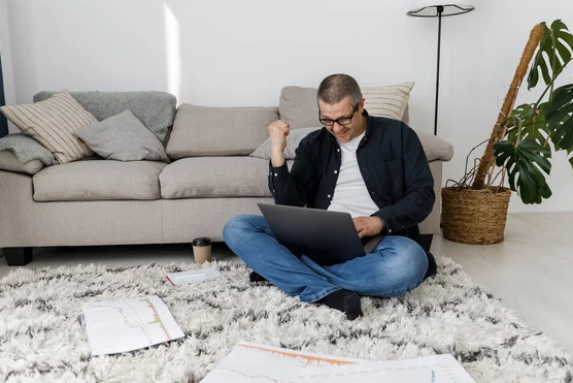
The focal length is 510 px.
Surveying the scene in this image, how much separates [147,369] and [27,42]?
2692 mm

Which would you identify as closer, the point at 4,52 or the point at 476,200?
the point at 476,200

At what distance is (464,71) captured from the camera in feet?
11.1

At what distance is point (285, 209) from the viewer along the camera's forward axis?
5.22 ft

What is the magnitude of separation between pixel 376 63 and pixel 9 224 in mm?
2335

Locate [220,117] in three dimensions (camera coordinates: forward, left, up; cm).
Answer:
(291, 38, 42)

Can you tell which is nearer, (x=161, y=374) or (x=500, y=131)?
(x=161, y=374)

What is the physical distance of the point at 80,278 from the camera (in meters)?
2.03

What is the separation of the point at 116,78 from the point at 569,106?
8.42ft

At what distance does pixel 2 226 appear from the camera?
7.57 ft

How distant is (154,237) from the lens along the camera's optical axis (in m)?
2.35

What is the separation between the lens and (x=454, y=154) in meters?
3.49

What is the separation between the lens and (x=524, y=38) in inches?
132

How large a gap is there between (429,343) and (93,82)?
2.70 meters

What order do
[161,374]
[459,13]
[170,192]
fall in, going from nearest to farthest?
[161,374]
[170,192]
[459,13]

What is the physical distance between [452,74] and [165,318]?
2.63m

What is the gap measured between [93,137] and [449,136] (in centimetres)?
227

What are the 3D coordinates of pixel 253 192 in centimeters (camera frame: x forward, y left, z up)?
(235, 16, 0)

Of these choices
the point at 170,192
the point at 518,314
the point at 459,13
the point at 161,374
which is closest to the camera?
the point at 161,374

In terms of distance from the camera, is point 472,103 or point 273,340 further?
point 472,103

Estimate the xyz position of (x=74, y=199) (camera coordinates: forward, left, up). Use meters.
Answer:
(2.31, 0.96, -0.04)

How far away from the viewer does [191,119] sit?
2925 mm

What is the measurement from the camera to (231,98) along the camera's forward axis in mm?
3317
